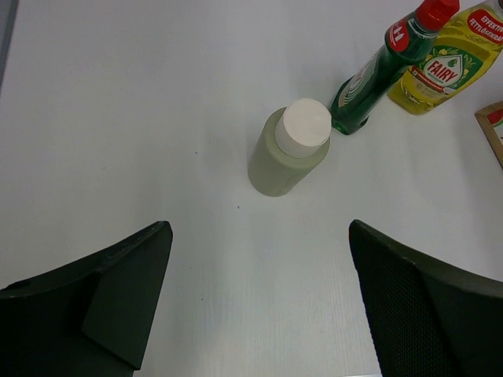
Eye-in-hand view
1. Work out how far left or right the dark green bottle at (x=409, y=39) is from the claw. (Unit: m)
0.15 m right.
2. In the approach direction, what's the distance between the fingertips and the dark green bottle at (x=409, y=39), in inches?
9 in.
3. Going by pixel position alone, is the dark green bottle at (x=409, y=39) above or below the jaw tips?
Above.
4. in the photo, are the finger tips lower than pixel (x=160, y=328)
No.
